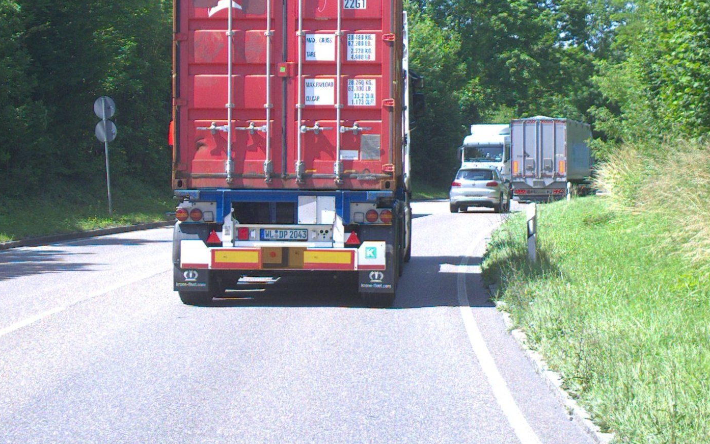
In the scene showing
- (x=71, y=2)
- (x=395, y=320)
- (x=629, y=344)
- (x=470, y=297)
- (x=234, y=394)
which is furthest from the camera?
(x=71, y=2)

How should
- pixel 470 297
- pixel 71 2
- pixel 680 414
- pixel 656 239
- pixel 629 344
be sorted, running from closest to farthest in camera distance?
pixel 680 414 < pixel 629 344 < pixel 470 297 < pixel 656 239 < pixel 71 2

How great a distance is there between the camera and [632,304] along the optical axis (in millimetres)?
14438

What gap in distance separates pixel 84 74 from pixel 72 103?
1.51m

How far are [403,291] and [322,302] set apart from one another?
110cm

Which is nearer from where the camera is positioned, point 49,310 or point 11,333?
point 11,333

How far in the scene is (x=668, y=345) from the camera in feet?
37.8

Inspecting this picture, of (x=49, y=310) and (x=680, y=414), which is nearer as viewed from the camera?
(x=680, y=414)

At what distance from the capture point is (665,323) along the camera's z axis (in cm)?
1284

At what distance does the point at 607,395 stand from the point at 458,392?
3.82 feet

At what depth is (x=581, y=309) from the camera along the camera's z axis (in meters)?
14.4

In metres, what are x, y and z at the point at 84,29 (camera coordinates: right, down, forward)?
(-8.08, -5.71, 51.94)

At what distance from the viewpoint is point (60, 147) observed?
5034 centimetres

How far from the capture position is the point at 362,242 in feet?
59.6

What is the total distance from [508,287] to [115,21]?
3661cm

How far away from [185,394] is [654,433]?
3.32 metres

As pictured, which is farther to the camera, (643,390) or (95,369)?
(95,369)

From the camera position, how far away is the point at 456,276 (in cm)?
2161

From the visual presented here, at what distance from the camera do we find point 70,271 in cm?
2219

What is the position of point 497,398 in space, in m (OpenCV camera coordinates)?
(0.89, 1.09, 10.86)

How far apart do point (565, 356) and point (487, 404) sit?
193 centimetres

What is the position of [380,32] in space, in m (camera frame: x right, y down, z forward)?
(0.26, -1.95, 18.11)

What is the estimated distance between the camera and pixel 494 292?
19347 millimetres
